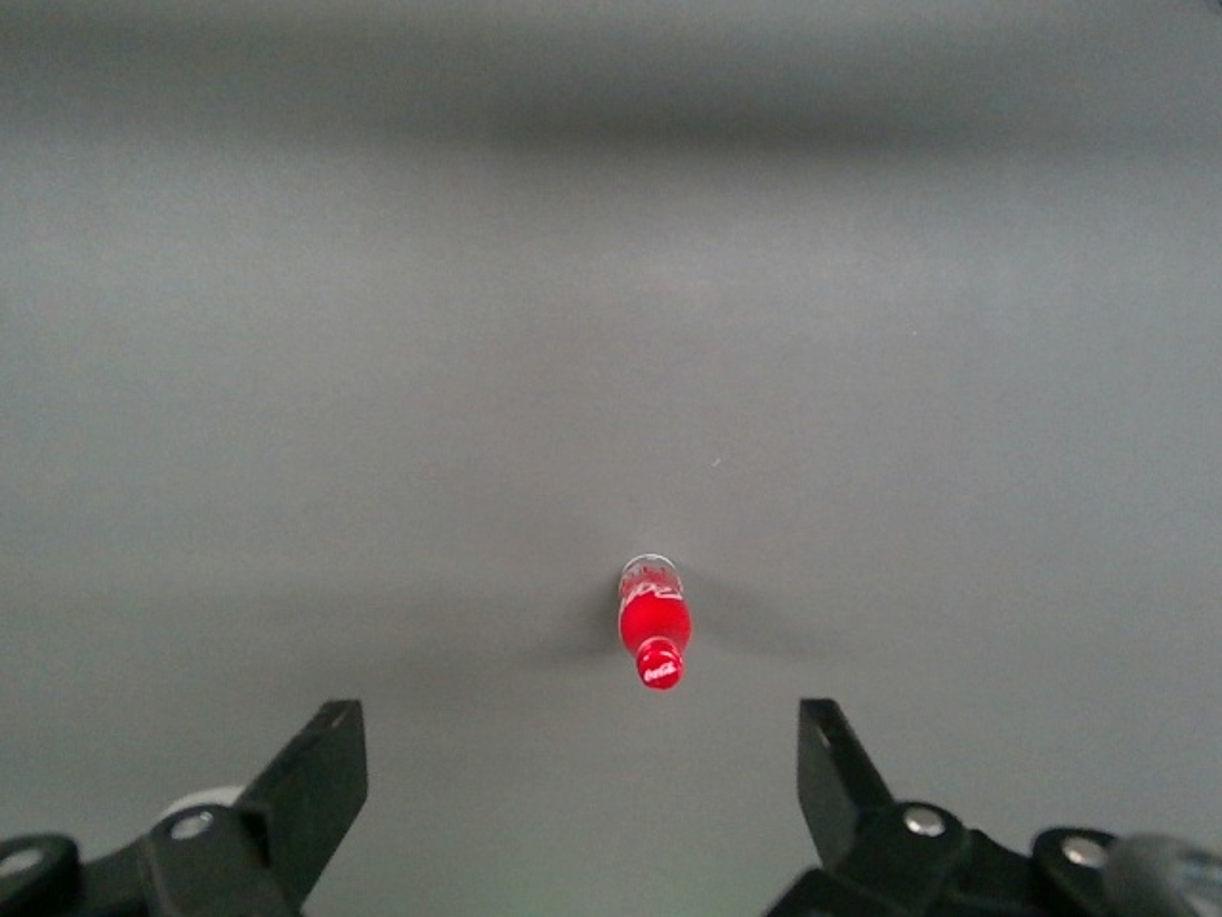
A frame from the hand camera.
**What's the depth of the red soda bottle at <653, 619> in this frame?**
21.3 inches.

